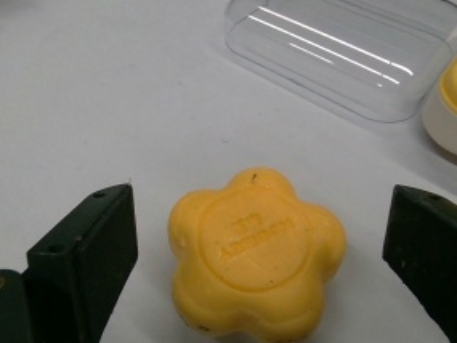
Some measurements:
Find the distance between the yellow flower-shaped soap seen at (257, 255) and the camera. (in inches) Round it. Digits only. 4
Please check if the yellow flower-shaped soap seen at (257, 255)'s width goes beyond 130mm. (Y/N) N
